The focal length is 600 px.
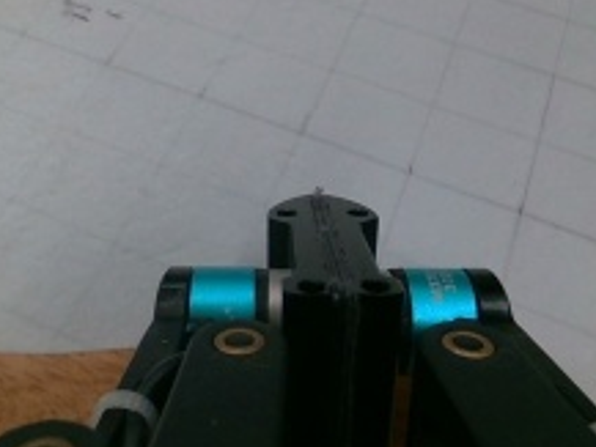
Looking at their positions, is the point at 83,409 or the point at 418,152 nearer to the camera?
the point at 83,409

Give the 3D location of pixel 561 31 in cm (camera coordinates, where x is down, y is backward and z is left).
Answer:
(-4.7, -14.9, -6.4)

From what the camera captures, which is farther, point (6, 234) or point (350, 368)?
point (6, 234)

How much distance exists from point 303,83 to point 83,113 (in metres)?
0.05

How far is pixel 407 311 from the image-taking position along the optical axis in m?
0.08

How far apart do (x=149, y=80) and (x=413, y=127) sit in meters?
0.06

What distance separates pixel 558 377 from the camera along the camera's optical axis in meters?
0.07

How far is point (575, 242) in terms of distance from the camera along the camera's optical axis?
0.12 metres

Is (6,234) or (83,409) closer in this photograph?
(83,409)

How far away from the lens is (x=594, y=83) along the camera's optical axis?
142 millimetres

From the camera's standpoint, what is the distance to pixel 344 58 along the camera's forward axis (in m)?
0.14

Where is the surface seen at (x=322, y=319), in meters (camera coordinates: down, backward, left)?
(0.012, -0.073, -0.003)

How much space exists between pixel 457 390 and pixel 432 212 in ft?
0.21

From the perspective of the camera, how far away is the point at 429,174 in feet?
0.41

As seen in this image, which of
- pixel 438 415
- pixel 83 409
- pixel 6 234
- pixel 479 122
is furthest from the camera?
pixel 479 122

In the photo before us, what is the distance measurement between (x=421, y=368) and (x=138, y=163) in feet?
0.25

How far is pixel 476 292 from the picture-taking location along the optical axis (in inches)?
3.21

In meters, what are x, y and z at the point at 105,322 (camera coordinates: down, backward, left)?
(0.018, -0.106, 0.035)

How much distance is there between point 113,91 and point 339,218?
68mm

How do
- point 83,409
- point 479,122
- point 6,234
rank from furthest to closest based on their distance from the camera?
point 479,122, point 6,234, point 83,409

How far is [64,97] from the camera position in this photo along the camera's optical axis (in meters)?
0.13

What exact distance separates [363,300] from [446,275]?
0.053 ft

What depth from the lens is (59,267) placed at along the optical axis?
110mm
